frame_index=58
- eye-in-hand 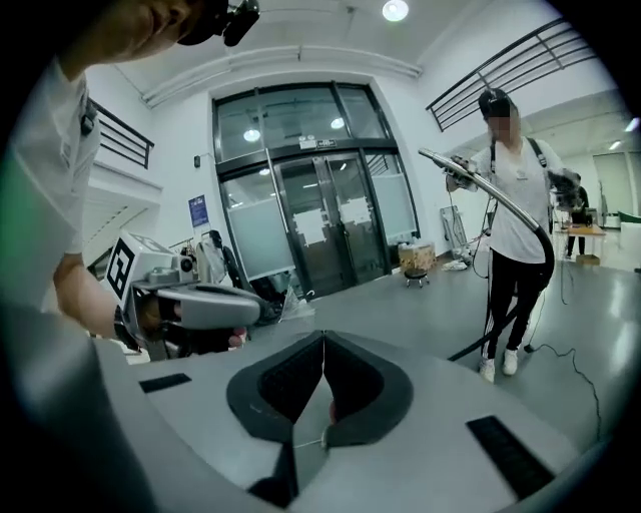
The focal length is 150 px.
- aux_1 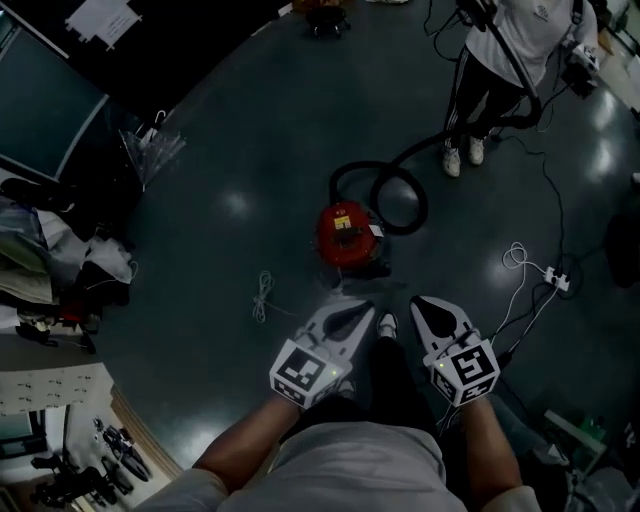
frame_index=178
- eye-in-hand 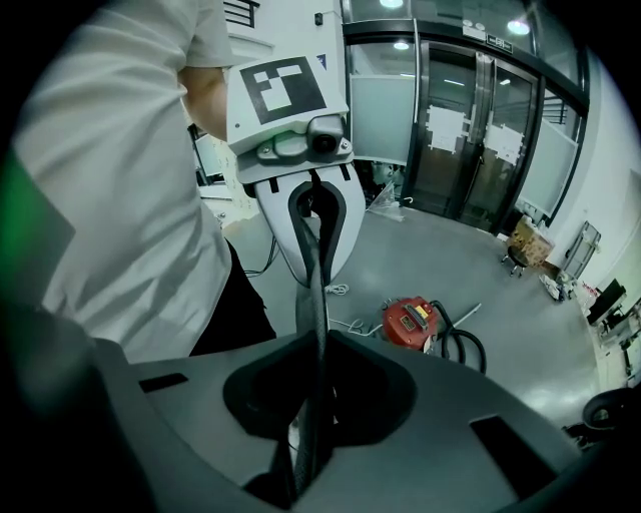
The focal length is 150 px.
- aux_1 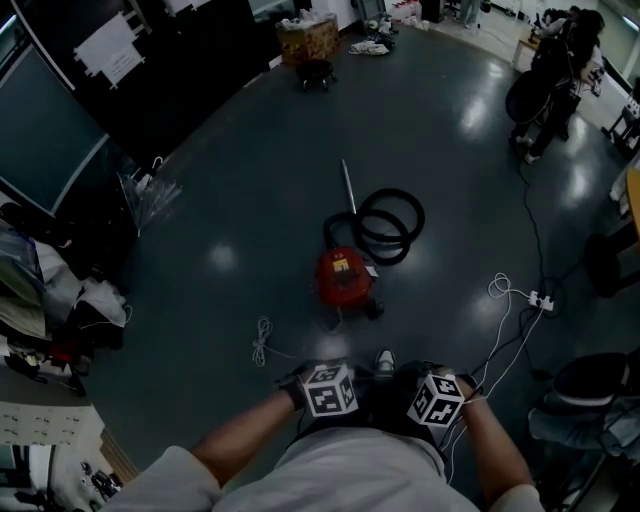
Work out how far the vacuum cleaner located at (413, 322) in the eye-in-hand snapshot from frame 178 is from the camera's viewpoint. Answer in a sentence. The camera is separated from the vacuum cleaner located at (413, 322) in the eye-in-hand snapshot from frame 178 by 1.8 ft.
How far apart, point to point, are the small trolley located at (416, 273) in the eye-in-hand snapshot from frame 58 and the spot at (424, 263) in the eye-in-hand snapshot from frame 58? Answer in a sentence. The small trolley located at (416, 273) in the eye-in-hand snapshot from frame 58 and the spot at (424, 263) in the eye-in-hand snapshot from frame 58 sit about 2.0 ft from each other.
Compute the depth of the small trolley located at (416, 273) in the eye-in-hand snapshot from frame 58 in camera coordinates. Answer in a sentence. The z-distance from the camera to the small trolley located at (416, 273) in the eye-in-hand snapshot from frame 58 is 6.6 ft.
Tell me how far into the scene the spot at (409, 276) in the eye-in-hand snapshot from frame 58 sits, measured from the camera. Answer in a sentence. The distance from the camera to the spot at (409, 276) in the eye-in-hand snapshot from frame 58 comes out to 6.7 ft.
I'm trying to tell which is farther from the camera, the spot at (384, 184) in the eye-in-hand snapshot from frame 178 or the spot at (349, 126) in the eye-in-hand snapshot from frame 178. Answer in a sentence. Out of the spot at (384, 184) in the eye-in-hand snapshot from frame 178 and the spot at (349, 126) in the eye-in-hand snapshot from frame 178, the one further from the camera is the spot at (384, 184) in the eye-in-hand snapshot from frame 178.
